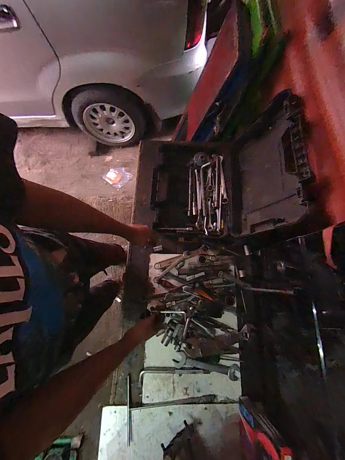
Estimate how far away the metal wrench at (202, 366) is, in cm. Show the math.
Edge pixels: (172, 358), (236, 373)
Real span across the line of sight: about 24.5 cm
Span in the image = sqrt((236 - 172)^2 + (373 - 358)^2) = 66 px
Focal length: about 180 px
Depth = focal length * real span / span in the image = 180 * 24.5 / 66 = 66.8 cm
